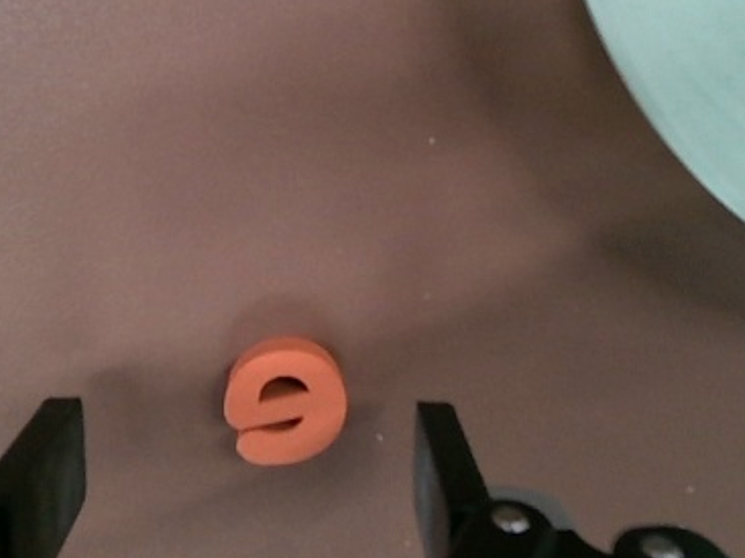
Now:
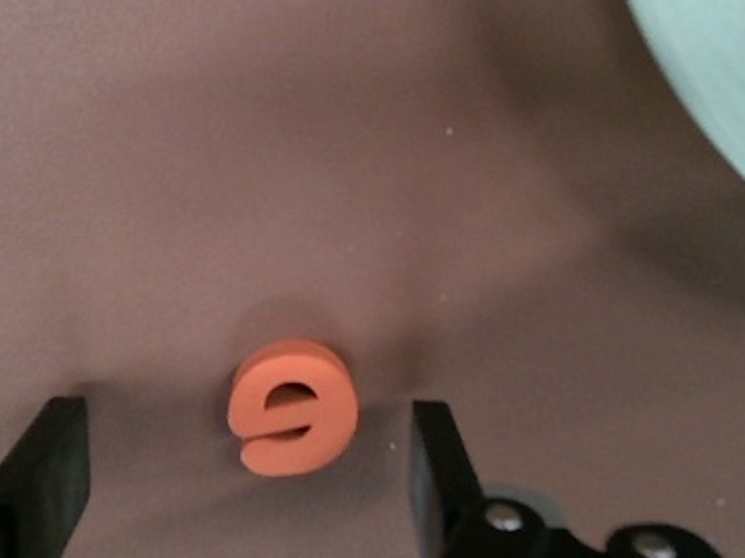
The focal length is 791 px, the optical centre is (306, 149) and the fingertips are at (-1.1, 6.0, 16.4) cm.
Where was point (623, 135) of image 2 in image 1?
[595, 144]
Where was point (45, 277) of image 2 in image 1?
[52, 279]
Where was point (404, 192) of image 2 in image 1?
[390, 198]
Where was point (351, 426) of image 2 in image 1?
[340, 418]
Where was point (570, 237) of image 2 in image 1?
[548, 240]
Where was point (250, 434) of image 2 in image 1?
[246, 425]
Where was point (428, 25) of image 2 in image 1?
[412, 41]
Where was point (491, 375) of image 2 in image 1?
[473, 371]
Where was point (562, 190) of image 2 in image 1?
[539, 196]
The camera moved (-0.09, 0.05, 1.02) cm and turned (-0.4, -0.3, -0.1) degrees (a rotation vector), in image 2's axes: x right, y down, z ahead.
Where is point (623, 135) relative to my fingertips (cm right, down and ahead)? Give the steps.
Match in image 1: (595, 144)
Lens distortion: small
Without the rotation = (595, 144) rotated by (0.4, 0.3, 0.1) degrees = (600, 139)
Parallax in x = 600 - 623 = -23 px
Pixels from centre = 600 - 306 = 294 px
Depth = (focal length * move right - pixels from centre * move ahead) / parallax = (791 * (-0.09) - 294 * 1.02) / (-23) = (-71.19 - 299.88) / (-23) = -371.07 / (-23) = 16.1 cm
Right of the camera = (x - centre x) * depth / focal length = (623 - 306) * 16.1 / 791 = 6.5 cm
Down from the camera = (y - centre y) * depth / focal length = (135 - 149) * 16.1 / 791 = -0.3 cm
From the fingertips = (right, down, depth) - fingertips = (6.5, -0.3, 16.1) - (-1.1, 6.0, 16.4) = (7.6, -6.3, -0.3) cm
Would closing now pinch that exact spot? no
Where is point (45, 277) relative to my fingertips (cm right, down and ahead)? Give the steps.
Match in image 1: (52, 279)
Lens distortion: small
Without the rotation = (52, 279) rotated by (0.4, 0.3, 0.1) degrees = (57, 273)
Parallax in x = 57 - 45 = 12 px
Pixels from centre = 57 - 306 = -249 px
Depth = (focal length * move right - pixels from centre * move ahead) / parallax = (791 * (-0.09) - (-249) * 1.02) / 12 = (-71.19 - (-253.98)) / 12 = 182.79 / 12 = 15.2 cm
Right of the camera = (x - centre x) * depth / focal length = (45 - 306) * 15.2 / 791 = -5.0 cm
Down from the camera = (y - centre y) * depth / focal length = (277 - 149) * 15.2 / 791 = 2.5 cm
From the fingertips = (right, down, depth) - fingertips = (-5.0, 2.5, 15.2) - (-1.1, 6.0, 16.4) = (-3.9, -3.5, -1.2) cm
Would closing now pinch that exact spot? no
